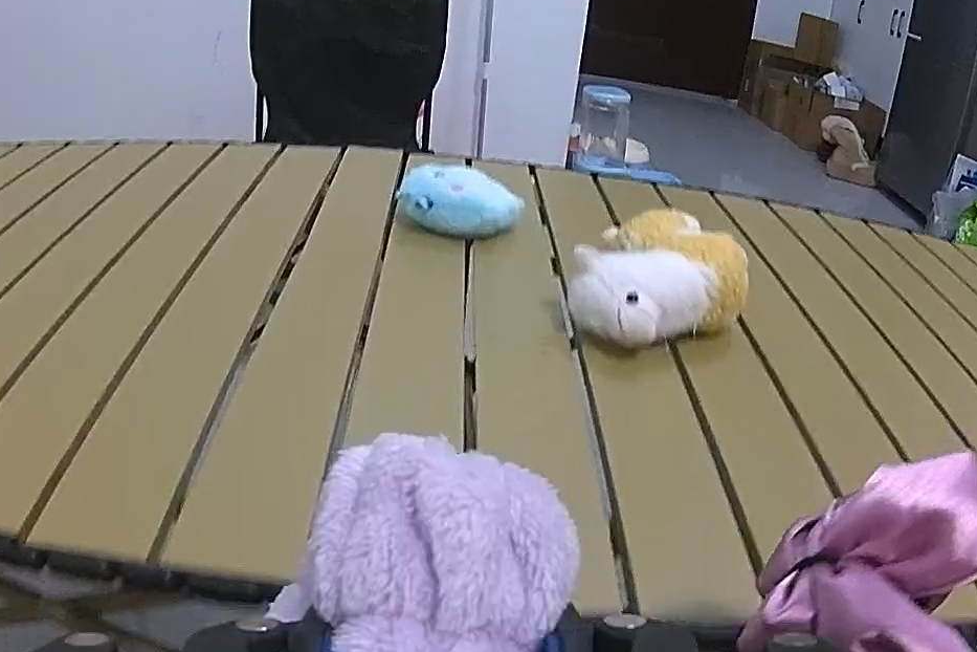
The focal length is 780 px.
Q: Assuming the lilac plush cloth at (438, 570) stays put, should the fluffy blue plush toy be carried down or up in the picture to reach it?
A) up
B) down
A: B) down
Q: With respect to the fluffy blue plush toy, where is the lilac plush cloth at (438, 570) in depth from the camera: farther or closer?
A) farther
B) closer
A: B) closer
